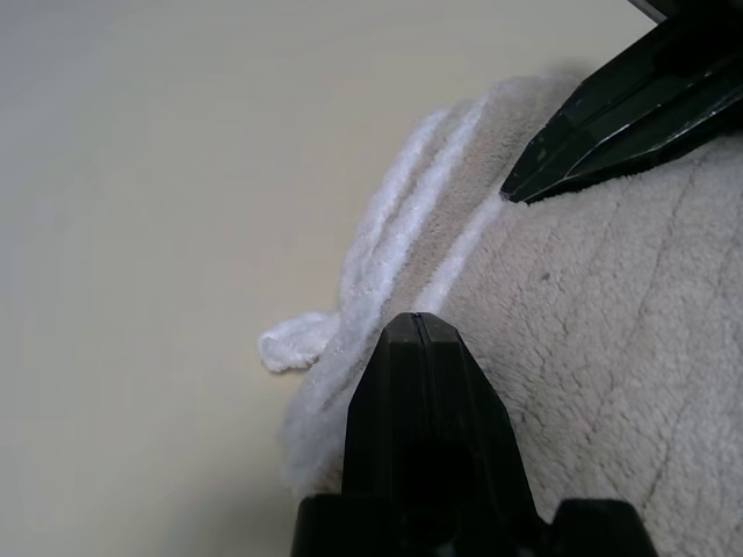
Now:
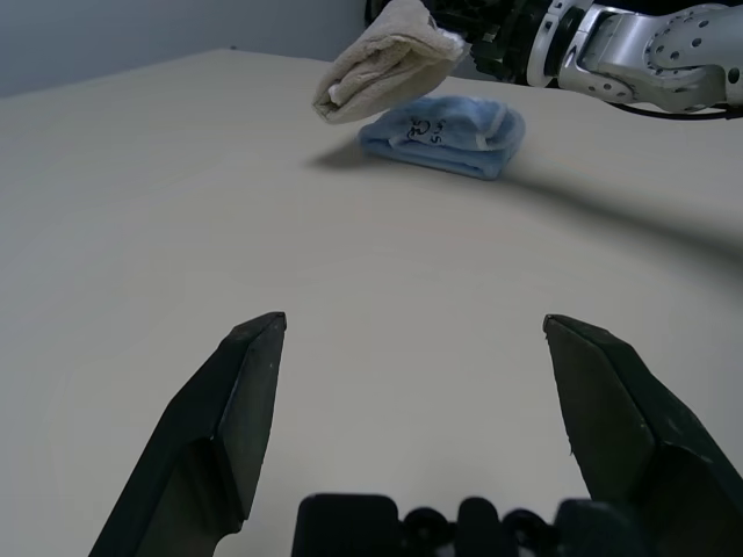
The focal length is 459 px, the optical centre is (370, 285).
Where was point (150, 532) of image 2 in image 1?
on the gripper
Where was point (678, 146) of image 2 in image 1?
out of view
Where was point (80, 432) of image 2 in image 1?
[73, 397]
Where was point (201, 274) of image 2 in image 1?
[217, 121]
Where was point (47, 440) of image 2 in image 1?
[26, 413]
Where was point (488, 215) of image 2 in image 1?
out of view
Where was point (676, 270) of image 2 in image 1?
out of view
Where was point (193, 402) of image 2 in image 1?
on the gripper
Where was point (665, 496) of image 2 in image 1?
on the gripper
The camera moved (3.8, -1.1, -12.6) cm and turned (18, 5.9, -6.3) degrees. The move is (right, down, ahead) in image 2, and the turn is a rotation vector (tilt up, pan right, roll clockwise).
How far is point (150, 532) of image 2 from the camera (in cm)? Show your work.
In image 1: it moves with the camera, so can't triangulate
Estimated depth: about 6.1 cm
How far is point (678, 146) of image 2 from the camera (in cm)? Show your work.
In image 1: out of view, so can't triangulate
Estimated depth: about 54.3 cm
